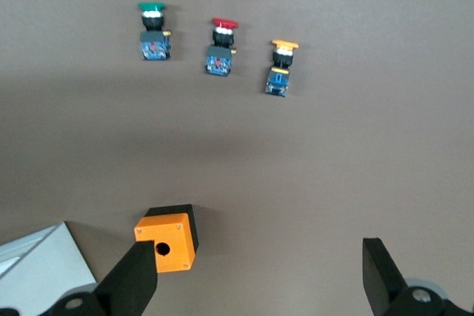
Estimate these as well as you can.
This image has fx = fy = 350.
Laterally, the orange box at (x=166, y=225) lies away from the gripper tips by 15.7 cm left.
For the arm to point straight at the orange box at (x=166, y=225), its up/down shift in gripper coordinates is 13.9 cm down.
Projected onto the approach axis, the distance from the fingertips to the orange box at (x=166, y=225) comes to 33.9 cm.
